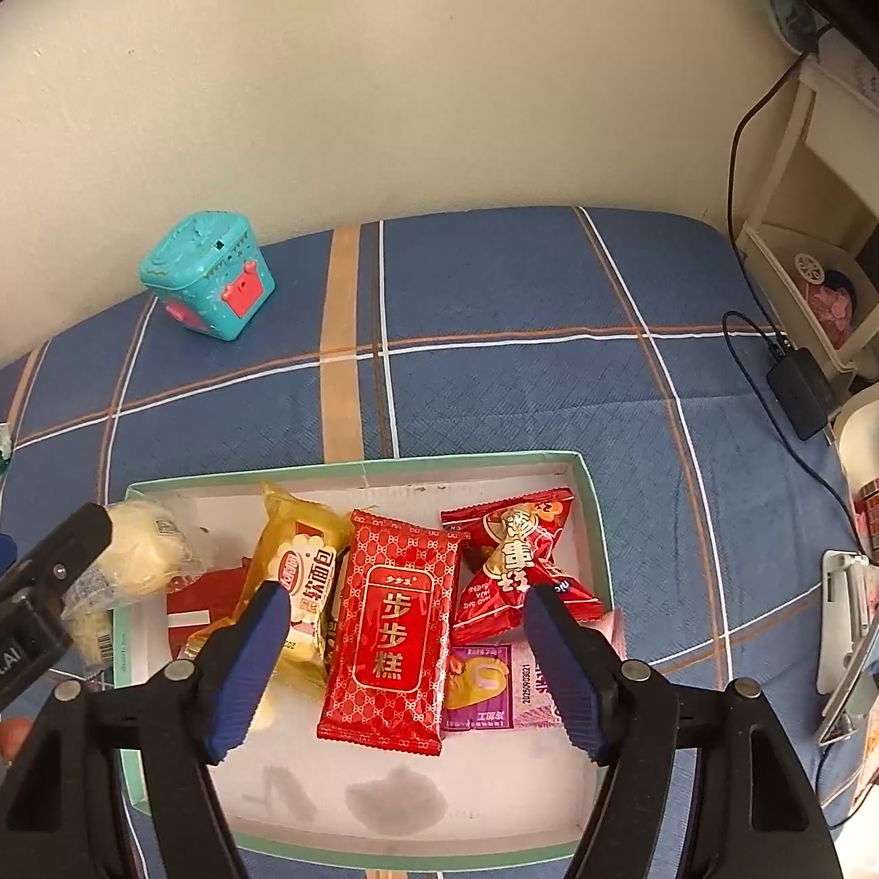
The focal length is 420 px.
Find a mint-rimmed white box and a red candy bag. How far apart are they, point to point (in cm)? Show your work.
Mint-rimmed white box: at (502, 798), depth ~ 17.9 cm
Red candy bag: at (386, 685), depth ~ 17.6 cm
Offset in the image plane ~ 10.7 cm
Depth offset = 17.9 - 17.6 = 0.3 cm
Distance = sqrt(offset in the image plane**2 + depth offset**2) = sqrt(10.7**2 + 0.3**2) = 10.7 cm
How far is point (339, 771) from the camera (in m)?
0.195
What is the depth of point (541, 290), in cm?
28.6
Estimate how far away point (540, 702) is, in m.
0.164
